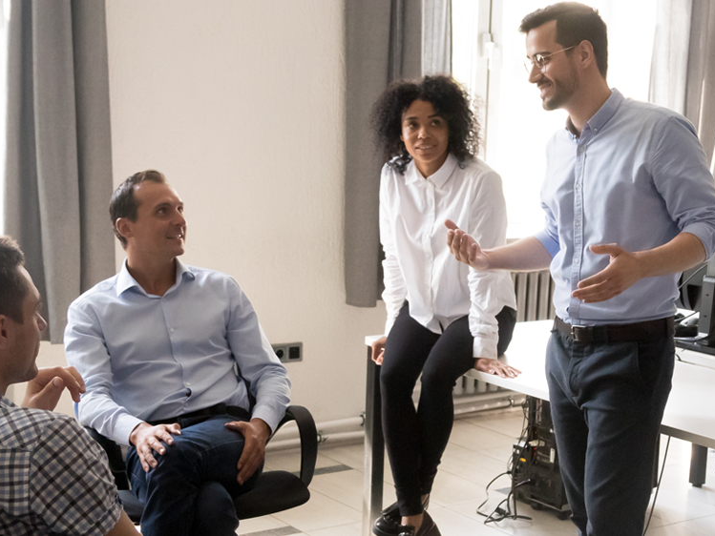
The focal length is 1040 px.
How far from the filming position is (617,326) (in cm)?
206

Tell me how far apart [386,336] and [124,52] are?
140 centimetres

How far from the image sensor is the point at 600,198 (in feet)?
6.86

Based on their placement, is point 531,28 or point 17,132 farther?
point 17,132

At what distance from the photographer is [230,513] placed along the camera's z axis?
2172 mm

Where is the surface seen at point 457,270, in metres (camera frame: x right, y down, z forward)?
(0.29, 0.01, 2.99)

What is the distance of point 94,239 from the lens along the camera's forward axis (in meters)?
3.53

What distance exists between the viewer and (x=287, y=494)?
229cm

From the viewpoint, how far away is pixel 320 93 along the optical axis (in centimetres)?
403

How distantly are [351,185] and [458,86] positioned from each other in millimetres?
905

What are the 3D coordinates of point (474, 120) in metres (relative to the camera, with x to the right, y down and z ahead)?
(0.38, -0.48, 3.36)

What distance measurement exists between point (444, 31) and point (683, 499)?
202 cm

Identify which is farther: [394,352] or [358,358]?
[358,358]

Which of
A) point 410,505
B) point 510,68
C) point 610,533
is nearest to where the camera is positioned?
point 610,533

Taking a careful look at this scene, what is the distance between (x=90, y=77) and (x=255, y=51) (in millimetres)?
664

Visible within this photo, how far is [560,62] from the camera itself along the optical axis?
2.10 meters

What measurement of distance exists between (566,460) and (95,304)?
113cm

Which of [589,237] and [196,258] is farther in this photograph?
[196,258]

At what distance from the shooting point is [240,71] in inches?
151

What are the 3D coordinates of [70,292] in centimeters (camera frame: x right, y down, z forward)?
(-93, 8, 346)

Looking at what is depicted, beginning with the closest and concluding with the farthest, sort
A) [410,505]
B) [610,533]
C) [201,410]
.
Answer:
[610,533] → [201,410] → [410,505]

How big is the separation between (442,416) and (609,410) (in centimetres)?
97

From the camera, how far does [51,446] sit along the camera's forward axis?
1444mm
